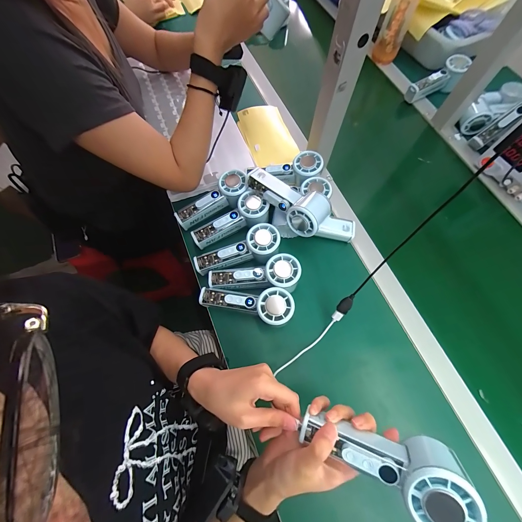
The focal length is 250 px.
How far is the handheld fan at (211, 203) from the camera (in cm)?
47.0
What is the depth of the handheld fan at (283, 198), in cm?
42.8
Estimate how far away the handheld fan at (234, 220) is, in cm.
45.7
